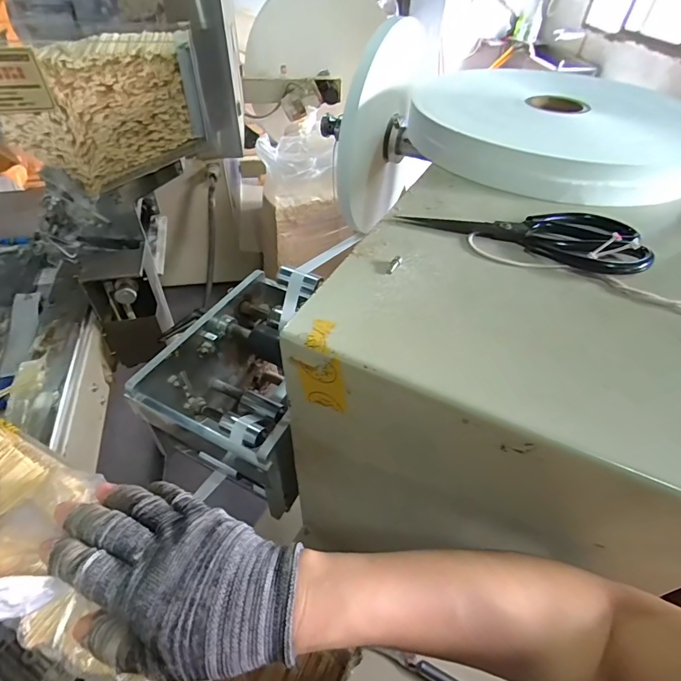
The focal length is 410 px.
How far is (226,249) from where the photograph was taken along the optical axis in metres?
1.997

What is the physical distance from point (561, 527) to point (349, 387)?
7.99 inches

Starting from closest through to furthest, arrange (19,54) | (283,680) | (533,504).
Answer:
(283,680) < (533,504) < (19,54)

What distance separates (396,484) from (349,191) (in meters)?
0.570

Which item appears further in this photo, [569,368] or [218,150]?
[218,150]

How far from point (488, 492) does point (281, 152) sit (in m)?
1.707

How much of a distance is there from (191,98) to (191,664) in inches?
42.12

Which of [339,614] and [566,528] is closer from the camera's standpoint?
[339,614]

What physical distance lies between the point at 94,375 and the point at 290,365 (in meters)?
0.880

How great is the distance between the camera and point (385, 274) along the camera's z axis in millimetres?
392

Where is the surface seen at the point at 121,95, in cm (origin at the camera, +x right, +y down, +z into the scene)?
(-51.0, -57.1, 94.4)

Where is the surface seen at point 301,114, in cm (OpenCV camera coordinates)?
(-21.1, -122.6, 219.7)

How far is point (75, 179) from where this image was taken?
1039 mm

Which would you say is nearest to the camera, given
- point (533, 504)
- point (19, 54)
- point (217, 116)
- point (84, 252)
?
point (533, 504)

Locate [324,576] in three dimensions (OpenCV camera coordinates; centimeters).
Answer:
(-1.0, 14.1, 24.3)

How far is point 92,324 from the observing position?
3.468ft

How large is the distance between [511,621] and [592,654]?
0.053m

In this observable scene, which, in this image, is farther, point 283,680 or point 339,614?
point 283,680

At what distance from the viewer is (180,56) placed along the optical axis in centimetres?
89.6

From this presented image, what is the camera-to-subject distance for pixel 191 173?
71.24 inches

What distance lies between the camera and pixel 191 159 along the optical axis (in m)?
1.784

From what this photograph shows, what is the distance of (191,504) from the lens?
289mm

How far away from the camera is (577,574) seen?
0.932 feet
